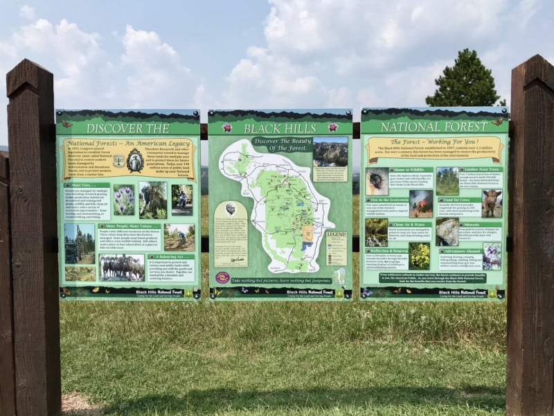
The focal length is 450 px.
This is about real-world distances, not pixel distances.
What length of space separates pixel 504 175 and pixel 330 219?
1.36m

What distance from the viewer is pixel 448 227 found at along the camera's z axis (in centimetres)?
351

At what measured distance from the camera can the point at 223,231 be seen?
11.6ft

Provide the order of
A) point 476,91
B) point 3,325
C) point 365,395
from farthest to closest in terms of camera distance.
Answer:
1. point 476,91
2. point 365,395
3. point 3,325

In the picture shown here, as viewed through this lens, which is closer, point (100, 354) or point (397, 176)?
point (397, 176)

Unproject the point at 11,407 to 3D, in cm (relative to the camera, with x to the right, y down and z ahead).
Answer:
(-187, 140, 319)

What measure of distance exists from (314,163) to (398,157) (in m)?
0.65

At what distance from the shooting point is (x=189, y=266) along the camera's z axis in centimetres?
353

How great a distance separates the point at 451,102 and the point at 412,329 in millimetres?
32322

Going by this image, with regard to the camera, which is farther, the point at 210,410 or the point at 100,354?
the point at 100,354

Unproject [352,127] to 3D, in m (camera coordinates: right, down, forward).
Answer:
(0.58, -0.62, 3.50)

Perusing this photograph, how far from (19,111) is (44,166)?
1.32ft

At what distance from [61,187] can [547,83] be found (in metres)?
3.60

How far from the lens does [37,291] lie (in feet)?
10.4

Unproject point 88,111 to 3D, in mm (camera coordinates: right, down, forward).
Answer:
(-1443, -736, 3479)

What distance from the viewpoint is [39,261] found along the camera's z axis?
125 inches

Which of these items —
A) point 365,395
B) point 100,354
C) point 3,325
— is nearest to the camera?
point 3,325

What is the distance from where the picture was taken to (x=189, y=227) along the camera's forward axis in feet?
11.5

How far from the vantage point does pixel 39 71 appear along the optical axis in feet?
10.3

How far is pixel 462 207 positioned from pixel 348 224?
2.89 ft

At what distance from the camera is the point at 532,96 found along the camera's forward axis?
10.4ft

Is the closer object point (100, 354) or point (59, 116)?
point (59, 116)

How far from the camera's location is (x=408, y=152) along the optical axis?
3.48 meters
